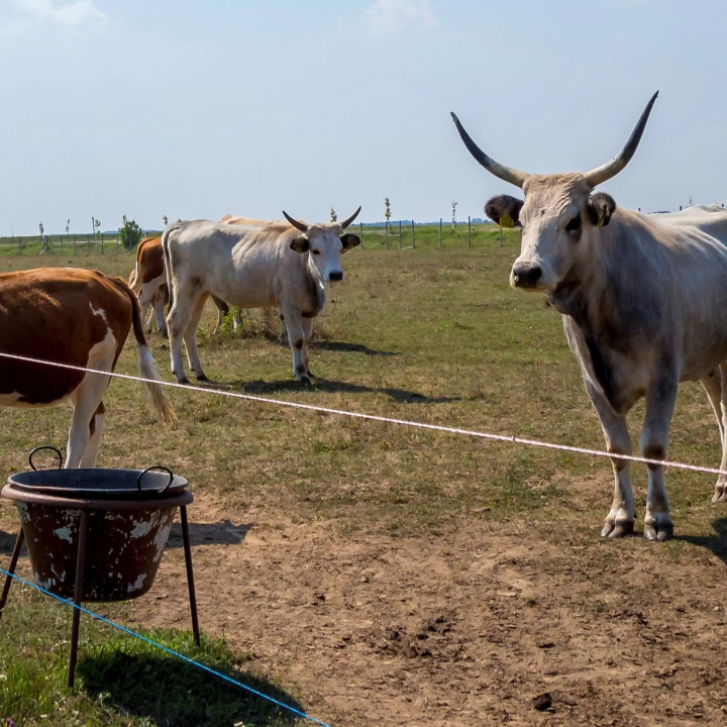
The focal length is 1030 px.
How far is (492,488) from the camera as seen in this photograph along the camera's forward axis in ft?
24.8

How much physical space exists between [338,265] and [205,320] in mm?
7418

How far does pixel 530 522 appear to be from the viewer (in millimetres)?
6781

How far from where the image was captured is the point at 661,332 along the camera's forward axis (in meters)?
6.25

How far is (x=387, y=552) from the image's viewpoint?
621cm

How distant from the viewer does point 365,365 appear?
13.8m

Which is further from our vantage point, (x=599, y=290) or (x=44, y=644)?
(x=599, y=290)

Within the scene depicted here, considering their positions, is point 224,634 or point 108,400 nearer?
point 224,634

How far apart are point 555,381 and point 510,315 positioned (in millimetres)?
7108

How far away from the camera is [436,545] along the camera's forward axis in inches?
250

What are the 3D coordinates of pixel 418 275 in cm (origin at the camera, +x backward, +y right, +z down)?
(-2842, 152, -243)

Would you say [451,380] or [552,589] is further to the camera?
[451,380]

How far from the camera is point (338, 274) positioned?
500 inches

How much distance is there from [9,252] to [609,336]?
211ft

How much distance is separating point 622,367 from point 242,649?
2.99 metres

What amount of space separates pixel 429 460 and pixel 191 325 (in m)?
6.34

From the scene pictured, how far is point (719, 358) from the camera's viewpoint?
701 centimetres

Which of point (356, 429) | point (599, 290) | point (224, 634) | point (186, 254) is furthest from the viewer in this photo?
point (186, 254)

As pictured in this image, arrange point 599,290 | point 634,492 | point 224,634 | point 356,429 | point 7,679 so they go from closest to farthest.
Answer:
point 7,679
point 224,634
point 599,290
point 634,492
point 356,429

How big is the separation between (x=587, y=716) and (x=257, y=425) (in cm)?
616

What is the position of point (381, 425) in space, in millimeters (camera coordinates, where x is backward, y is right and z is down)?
(-9633, 165, 580)

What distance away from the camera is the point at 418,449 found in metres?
8.74

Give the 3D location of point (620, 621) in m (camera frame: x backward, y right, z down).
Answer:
(-5.07, 1.26, 1.27)
